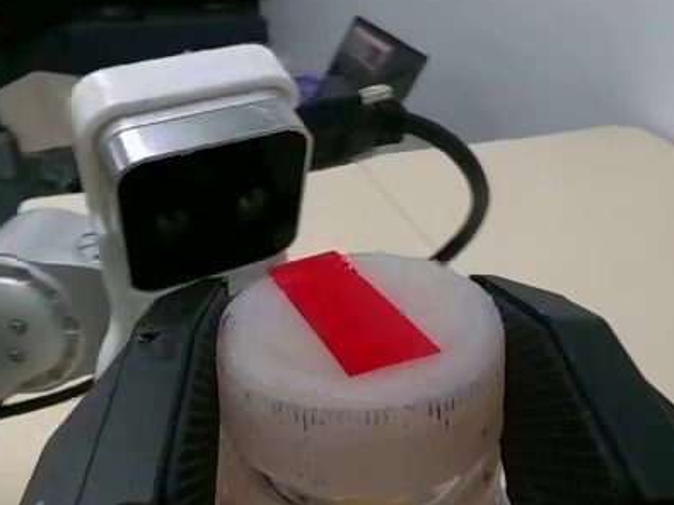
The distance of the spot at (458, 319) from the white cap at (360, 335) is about 1.3 cm.
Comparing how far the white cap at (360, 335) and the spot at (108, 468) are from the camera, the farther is the white cap at (360, 335).
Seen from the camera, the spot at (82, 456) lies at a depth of 6.4 cm.
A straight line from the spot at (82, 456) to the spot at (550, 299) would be 5.9 cm long.
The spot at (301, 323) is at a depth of 8.8 cm.
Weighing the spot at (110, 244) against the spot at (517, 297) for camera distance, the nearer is the spot at (517, 297).
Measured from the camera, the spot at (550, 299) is 8.9 cm away.
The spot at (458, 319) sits 8.7 cm from the camera.
